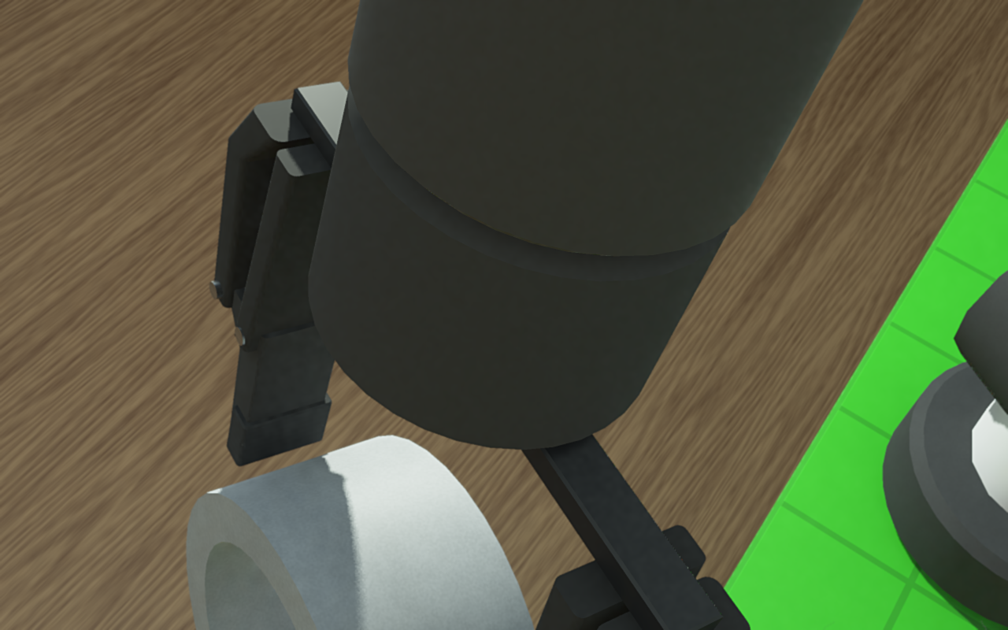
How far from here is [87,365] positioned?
1.320m

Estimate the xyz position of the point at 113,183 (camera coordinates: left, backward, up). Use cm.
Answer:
(46.5, -147.5, 15.6)

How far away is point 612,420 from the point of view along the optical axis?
20.7cm

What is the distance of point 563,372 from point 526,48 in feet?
0.189

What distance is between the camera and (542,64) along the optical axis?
14.5cm

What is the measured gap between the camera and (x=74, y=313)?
1357 mm

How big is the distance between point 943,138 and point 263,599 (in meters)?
1.591

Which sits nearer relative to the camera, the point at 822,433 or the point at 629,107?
the point at 629,107

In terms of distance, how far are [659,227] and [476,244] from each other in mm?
25

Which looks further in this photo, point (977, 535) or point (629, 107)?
point (977, 535)

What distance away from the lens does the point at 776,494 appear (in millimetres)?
1345

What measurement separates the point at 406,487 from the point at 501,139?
0.502 feet

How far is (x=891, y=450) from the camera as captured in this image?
19.44 inches

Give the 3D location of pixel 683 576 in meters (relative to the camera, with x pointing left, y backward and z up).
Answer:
(-0.028, -0.195, -0.041)

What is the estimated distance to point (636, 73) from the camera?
0.144 meters

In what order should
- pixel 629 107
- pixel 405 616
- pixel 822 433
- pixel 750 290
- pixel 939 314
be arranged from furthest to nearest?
1. pixel 750 290
2. pixel 939 314
3. pixel 822 433
4. pixel 405 616
5. pixel 629 107

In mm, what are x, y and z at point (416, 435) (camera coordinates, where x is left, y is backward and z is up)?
(93, -1325, -129)

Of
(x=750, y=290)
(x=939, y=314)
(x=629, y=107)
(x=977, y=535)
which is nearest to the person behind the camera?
(x=629, y=107)

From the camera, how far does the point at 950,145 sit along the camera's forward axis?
5.679 ft

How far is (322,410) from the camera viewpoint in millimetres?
317

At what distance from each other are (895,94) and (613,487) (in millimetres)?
1705

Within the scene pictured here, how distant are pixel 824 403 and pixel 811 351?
0.240ft
